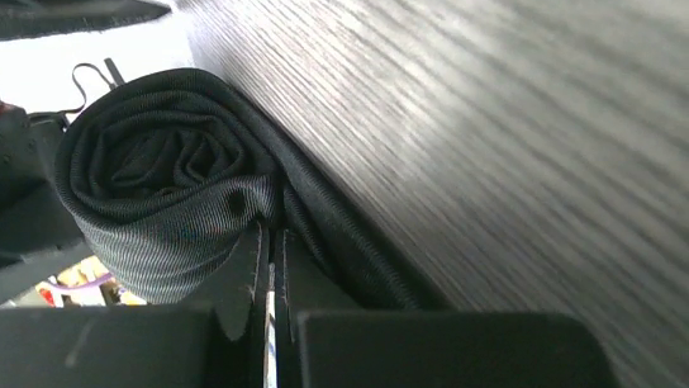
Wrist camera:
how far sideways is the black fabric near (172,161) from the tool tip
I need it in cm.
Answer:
Left by 3.2 cm
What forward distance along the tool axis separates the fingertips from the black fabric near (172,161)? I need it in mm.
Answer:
~17 mm
